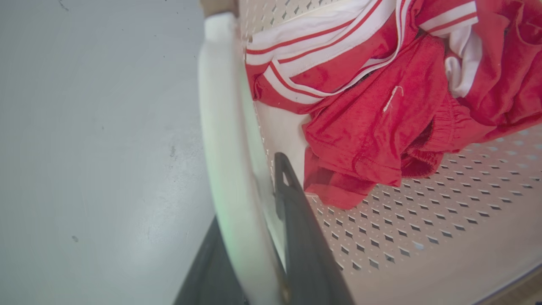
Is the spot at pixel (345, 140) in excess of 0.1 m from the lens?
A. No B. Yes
B.
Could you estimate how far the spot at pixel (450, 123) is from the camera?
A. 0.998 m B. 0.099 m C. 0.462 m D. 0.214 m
D.
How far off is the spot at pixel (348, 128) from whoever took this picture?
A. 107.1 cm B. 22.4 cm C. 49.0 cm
B.
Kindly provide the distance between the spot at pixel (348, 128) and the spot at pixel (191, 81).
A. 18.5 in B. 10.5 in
B.
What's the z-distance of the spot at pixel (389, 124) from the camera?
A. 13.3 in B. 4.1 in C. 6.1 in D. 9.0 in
D.
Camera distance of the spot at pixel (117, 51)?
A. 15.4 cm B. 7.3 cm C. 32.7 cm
C.
